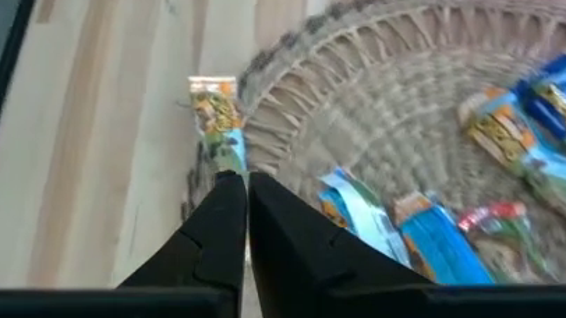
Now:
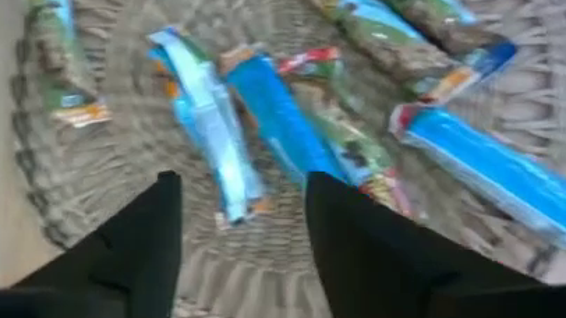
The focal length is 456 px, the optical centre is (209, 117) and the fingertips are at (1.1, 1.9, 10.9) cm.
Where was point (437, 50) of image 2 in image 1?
out of view
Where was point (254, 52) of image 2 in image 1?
[430, 202]
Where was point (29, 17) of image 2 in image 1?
[208, 151]
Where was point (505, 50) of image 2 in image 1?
out of view
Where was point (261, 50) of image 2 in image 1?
[435, 200]
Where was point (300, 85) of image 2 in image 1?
[486, 243]
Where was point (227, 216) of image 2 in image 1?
out of view
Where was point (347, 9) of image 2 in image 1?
[534, 165]
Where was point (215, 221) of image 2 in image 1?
out of view
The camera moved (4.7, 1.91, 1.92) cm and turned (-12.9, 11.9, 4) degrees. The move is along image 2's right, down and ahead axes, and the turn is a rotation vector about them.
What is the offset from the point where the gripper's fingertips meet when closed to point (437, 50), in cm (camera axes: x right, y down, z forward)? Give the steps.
Match in image 1: out of view, so can't triangulate
Depth by eye ≈ 26.6 cm
Right of the camera = (x - centre x) · depth / focal length = (437 - 209) · 26.6 / 456 = 13.3 cm
Down from the camera = (y - centre y) · depth / focal length = (50 - 117) · 26.6 / 456 = -3.9 cm
From the fingertips = (right, down, depth) - fingertips = (13.3, -3.9, 26.6) - (1.1, 1.9, 10.9) = (12.2, -5.8, 15.7) cm
Would the fingertips close on that exact spot? no
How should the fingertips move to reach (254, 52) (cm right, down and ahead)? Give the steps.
Match in image 1: (430, 202)
Lens distortion: small
With the camera's turn undone = (430, 202) rotated by (12.9, -11.9, -4) degrees = (322, 85)
Parallax in x = 322 - 254 = 68 px
Pixels from centre = 322 - 209 = 113 px
Depth = (focal length · move right - pixels from centre · move ahead) / parallax = (456 · 4.7 - 113 · 1.92) / 68 = (2143.2 - 216.96) / 68 = 1926.24 / 68 = 28.3 cm
Right of the camera = (x - centre x) · depth / focal length = (254 - 209) · 28.3 / 456 = 2.8 cm
Down from the camera = (y - centre y) · depth / focal length = (52 - 117) · 28.3 / 456 = -4.0 cm
From the fingertips = (right, down, depth) - fingertips = (2.8, -4.0, 28.3) - (1.1, 1.9, 10.9) = (1.7, -5.9, 17.4) cm
Would the fingertips close on that exact spot? no
